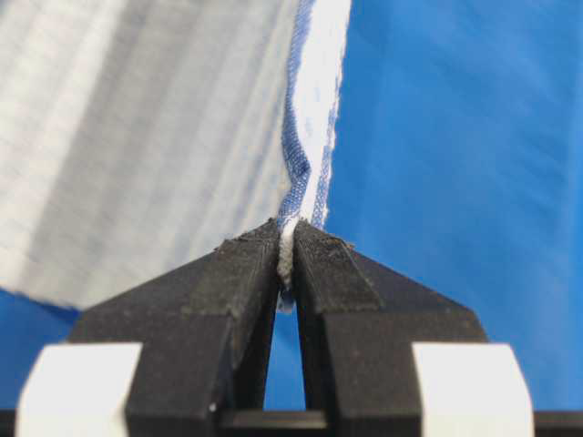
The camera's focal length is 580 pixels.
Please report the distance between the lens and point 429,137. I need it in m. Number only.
0.310
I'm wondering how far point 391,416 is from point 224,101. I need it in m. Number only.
0.257
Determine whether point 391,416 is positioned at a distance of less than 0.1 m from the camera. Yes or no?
Yes.
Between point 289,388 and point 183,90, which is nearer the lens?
point 289,388
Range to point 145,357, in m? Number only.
0.076
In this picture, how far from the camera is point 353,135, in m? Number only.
0.307
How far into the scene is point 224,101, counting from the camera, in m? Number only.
0.308
